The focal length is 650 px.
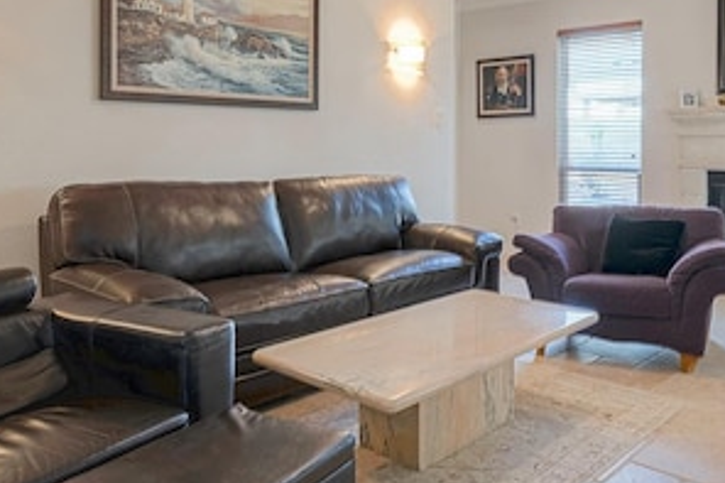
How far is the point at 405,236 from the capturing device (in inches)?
170

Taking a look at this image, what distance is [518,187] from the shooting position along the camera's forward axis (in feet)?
21.8

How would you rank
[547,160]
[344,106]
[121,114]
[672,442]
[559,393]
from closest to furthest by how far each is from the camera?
[672,442]
[559,393]
[121,114]
[344,106]
[547,160]

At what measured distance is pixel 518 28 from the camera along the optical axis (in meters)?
6.46

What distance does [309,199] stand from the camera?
13.0ft

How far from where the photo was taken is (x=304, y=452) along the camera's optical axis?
5.38ft

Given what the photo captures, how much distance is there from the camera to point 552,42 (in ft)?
20.3

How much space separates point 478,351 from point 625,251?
1.79 metres

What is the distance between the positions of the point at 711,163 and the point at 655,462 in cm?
359

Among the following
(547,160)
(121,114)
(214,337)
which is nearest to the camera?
(214,337)

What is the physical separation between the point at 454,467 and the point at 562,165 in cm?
445

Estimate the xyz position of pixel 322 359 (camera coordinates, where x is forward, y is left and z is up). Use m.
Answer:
(2.37, 0.11, -0.39)

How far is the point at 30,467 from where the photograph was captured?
5.57ft

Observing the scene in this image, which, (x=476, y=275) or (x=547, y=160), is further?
(x=547, y=160)

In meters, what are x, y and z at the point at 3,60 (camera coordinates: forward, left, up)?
(3.23, 1.60, 0.86)

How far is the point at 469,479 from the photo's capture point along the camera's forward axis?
93.6 inches

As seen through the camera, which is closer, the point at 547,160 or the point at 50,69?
the point at 50,69

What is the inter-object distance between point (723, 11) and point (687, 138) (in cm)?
112

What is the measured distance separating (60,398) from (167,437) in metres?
0.61

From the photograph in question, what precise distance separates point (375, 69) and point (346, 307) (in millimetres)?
2138

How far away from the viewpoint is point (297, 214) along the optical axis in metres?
3.89

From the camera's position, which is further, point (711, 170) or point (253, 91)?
point (711, 170)

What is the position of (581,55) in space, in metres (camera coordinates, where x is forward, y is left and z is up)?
(6.01, -2.20, 1.86)
